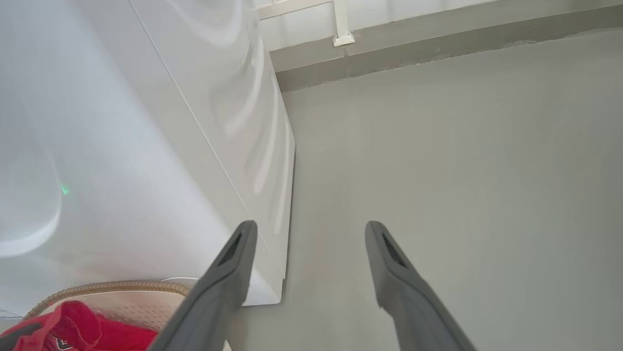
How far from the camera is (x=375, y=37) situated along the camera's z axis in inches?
42.08

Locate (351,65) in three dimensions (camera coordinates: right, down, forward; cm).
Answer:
(13.6, -38.3, 101.3)

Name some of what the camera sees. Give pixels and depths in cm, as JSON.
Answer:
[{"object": "washing machine", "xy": [141, 124], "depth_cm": 20.2}]

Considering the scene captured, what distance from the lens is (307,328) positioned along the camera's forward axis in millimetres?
413

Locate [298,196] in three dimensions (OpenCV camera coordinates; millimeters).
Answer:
(-33, 50, 639)

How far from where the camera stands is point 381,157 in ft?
2.238

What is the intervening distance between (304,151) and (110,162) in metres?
0.561

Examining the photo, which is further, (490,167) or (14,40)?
(490,167)

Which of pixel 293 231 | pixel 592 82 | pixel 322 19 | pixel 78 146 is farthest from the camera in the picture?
pixel 322 19

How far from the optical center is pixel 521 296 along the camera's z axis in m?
0.390

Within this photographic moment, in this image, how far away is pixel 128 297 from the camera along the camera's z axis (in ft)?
1.254

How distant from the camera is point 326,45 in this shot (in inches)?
43.67

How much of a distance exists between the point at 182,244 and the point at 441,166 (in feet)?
1.798

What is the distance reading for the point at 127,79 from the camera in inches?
7.24

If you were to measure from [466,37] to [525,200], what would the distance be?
0.668 meters

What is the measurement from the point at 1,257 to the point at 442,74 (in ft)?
3.666

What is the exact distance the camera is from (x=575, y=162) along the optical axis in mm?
553

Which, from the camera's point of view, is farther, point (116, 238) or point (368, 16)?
point (368, 16)
